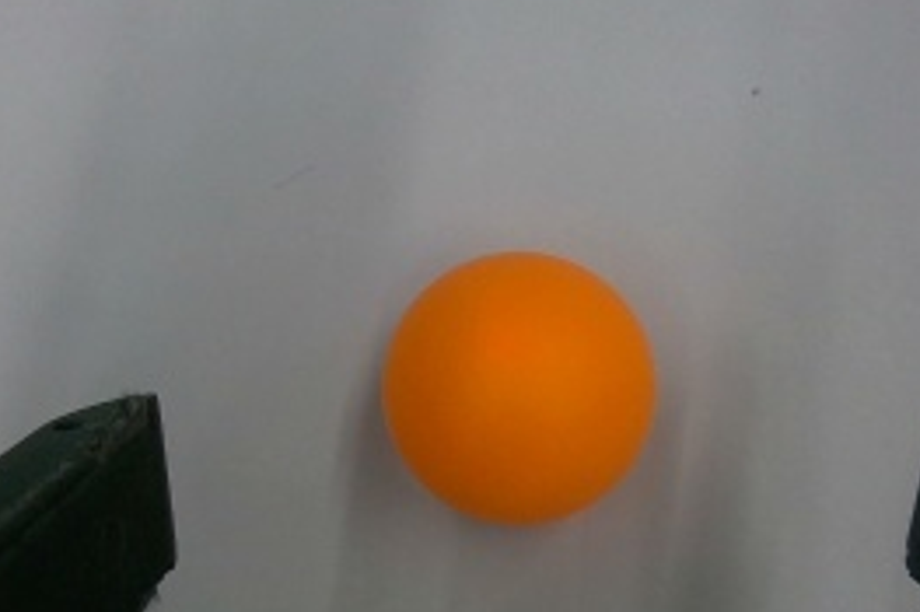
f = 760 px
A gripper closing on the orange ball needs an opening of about 39mm.
